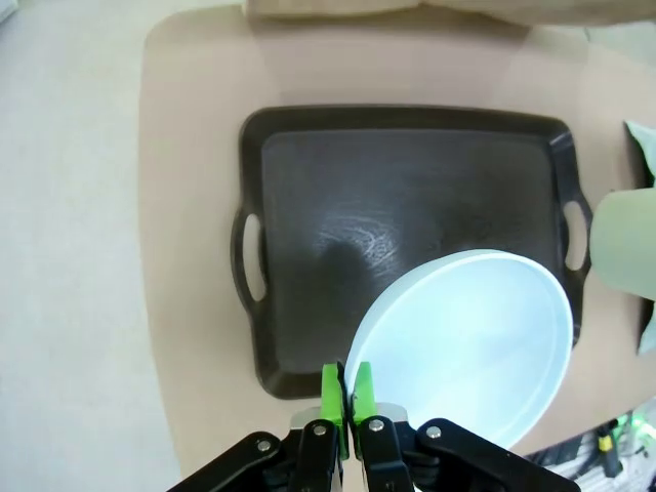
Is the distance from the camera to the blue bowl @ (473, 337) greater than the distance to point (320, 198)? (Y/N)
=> N
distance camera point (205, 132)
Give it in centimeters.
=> I'd estimate 35.3 centimeters.
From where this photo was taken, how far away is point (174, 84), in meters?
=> 0.345 meters, roughly.
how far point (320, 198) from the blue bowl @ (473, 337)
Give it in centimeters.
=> Roughly 24.5 centimeters in a straight line.
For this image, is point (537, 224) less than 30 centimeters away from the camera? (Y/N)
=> N
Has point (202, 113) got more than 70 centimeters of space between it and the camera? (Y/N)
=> N
